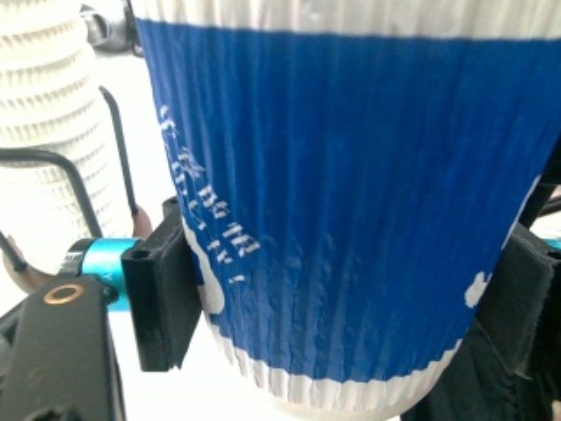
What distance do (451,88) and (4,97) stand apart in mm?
215

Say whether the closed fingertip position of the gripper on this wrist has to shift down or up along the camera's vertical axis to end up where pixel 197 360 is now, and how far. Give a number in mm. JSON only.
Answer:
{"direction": "down", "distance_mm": 97}

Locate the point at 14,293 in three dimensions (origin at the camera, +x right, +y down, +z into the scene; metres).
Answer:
(-0.195, 0.061, 0.286)

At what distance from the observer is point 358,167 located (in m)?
0.05

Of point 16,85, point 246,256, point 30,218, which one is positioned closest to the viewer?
point 246,256

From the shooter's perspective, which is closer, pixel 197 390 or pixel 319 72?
pixel 319 72

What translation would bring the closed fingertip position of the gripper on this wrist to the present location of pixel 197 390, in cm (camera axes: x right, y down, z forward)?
(-6.9, 11.1, 13.9)

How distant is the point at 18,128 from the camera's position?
0.657 feet

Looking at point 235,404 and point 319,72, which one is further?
point 235,404

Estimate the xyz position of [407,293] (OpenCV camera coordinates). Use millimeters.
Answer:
(21, 14, 61)

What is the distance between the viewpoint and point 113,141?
25.9 centimetres

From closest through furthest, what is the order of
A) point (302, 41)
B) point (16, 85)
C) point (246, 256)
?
point (302, 41) → point (246, 256) → point (16, 85)

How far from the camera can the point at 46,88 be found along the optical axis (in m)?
0.20

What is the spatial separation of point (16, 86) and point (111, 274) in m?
0.16

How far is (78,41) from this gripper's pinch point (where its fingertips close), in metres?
0.17

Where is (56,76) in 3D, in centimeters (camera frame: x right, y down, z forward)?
(-11.3, -6.8, 19.6)

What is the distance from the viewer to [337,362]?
7.0 cm

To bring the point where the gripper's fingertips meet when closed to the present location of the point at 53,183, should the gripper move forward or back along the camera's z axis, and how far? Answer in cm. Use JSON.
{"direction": "forward", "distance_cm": 11.5}

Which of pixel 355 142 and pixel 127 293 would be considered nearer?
pixel 355 142

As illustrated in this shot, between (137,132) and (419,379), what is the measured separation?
42.9 centimetres

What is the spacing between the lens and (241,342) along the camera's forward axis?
3.00 inches

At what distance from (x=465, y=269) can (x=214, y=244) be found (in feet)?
0.14

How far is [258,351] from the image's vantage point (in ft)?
0.24

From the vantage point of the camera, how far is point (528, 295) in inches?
2.72

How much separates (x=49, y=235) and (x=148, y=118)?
0.795ft

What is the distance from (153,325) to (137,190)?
32.1 centimetres

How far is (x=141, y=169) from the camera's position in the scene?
39.7 centimetres
